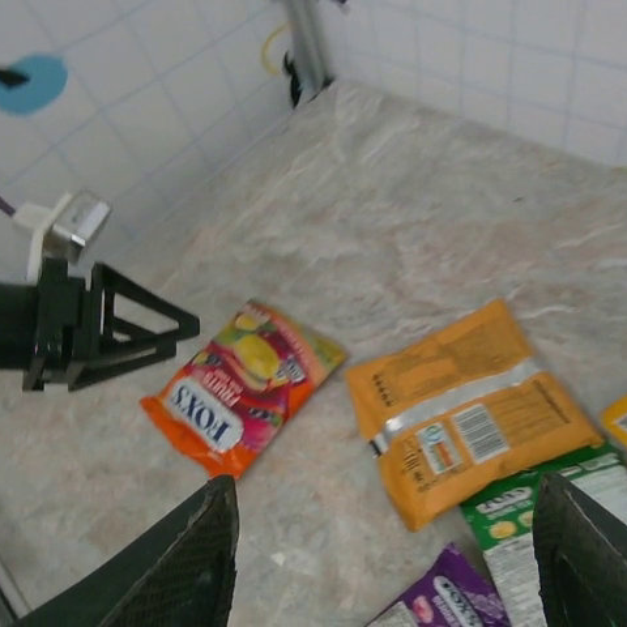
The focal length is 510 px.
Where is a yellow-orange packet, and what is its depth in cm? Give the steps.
Location: (463, 410)
Edges: (377, 451), (547, 371)
Span in the image = sqrt((547 - 377)^2 + (451 - 371)^2) = 188 px
Physical span: about 16.1 cm
Depth = focal length * physical span / span in the image = 510 * 16.1 / 188 = 43.7 cm
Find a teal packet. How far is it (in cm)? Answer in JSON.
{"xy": [499, 512], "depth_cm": 38.3}
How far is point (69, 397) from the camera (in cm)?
54.0
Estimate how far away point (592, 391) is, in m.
0.45
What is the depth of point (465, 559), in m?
0.37
